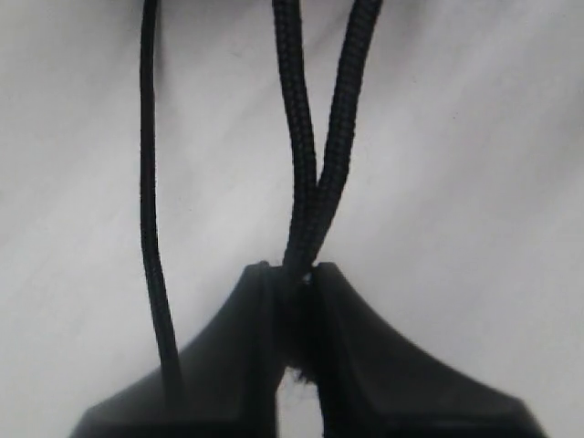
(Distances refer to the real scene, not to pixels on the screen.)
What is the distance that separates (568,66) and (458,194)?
111mm

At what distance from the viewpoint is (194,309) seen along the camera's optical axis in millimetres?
252

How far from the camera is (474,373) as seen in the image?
0.25m

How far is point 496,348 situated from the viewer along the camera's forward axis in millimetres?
255

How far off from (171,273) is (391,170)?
0.466ft

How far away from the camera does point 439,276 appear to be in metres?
0.26

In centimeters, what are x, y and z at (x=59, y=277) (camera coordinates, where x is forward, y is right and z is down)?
(25.3, -12.9, 4.4)

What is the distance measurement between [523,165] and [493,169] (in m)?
0.02

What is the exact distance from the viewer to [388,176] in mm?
269

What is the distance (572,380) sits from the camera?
254mm

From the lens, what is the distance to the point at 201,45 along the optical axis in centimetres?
27.8

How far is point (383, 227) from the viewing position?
26.4 cm

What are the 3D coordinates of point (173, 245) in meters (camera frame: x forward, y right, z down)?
(0.258, -0.067, 0.027)

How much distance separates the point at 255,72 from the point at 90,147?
107mm

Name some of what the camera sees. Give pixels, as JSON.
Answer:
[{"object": "braided cord", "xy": [304, 165]}]
